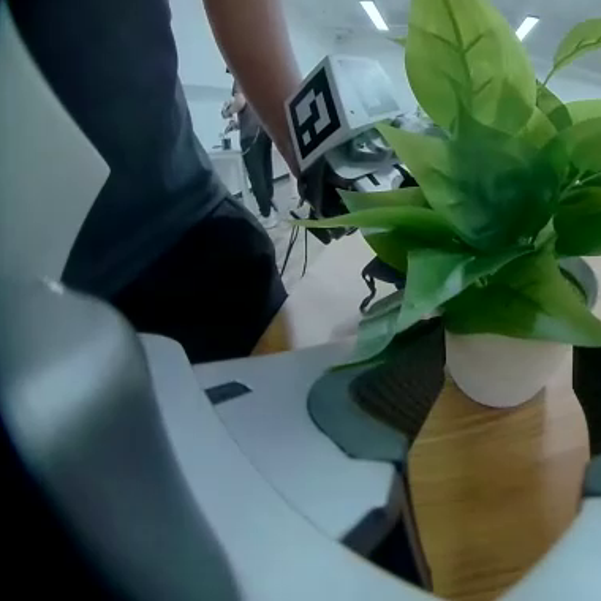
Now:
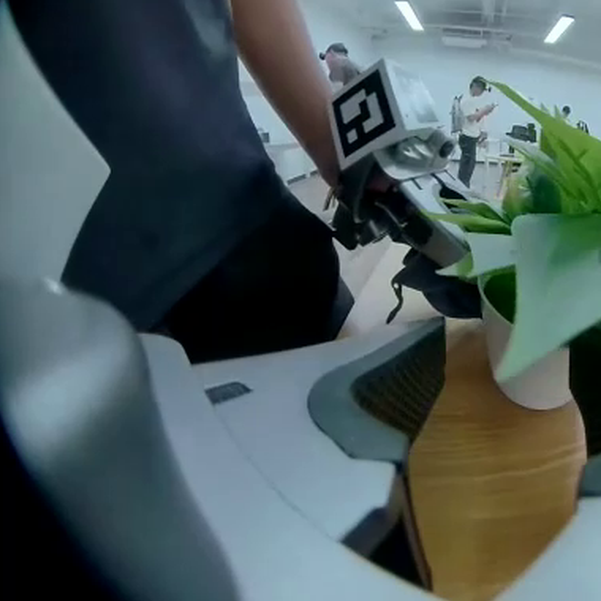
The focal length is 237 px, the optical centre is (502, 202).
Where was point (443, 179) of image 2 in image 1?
moved
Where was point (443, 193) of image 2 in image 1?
moved
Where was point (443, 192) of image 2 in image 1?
moved
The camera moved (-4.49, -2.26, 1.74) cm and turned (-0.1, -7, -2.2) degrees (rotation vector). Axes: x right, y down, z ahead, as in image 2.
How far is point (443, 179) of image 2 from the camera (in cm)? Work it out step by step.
Same point in image 1: it moved, so can't triangulate
Depth ≈ 22.9 cm
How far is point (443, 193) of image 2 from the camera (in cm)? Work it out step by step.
Same point in image 1: it moved, so can't triangulate
Depth ≈ 22.0 cm
